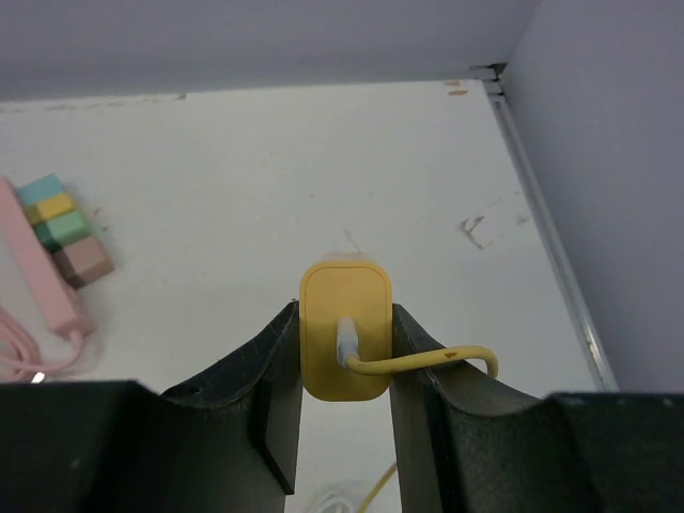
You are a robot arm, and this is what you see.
Q1. Figure out the depth difference between the spot at x=602, y=156 and the closer spot at x=307, y=377
Give it in centimeters.
A1. 38.0

Q2. what's the real distance the spot at x=355, y=364 to the spot at x=307, y=377
Give it in centimeters.
A2. 2.8

Q3. Any idea how far the spot at x=602, y=156 is from the spot at x=290, y=261 (centimeters)?
A3. 39.8

Q4. How far does the camera sit from the spot at x=355, y=364 (centimeters)?
A4. 10.5

Q5. From the camera's point of view, which is nearer: the spot at x=652, y=84 or the spot at x=161, y=118?
A5. spot at x=652, y=84

Q6. What's the depth of the spot at x=290, y=261 in this frame (centimeters)?
A6. 49.2

Q7. i need the depth for the spot at x=230, y=190
Give it in centimeters.
A7. 52.4

